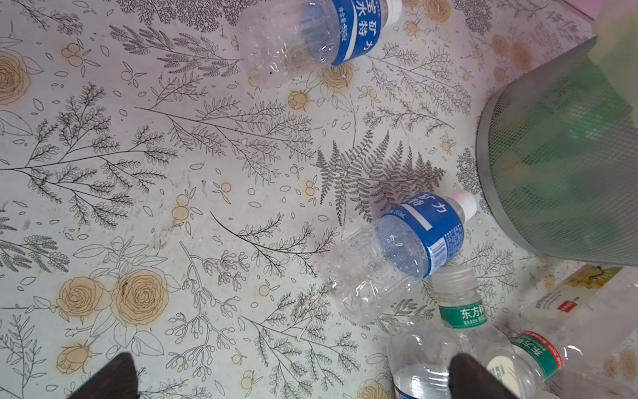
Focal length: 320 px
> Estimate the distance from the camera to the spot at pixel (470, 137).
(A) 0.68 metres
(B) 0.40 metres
B
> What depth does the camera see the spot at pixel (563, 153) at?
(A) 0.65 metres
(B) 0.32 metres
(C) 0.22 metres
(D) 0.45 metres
B
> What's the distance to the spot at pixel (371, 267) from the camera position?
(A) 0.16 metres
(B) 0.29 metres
B
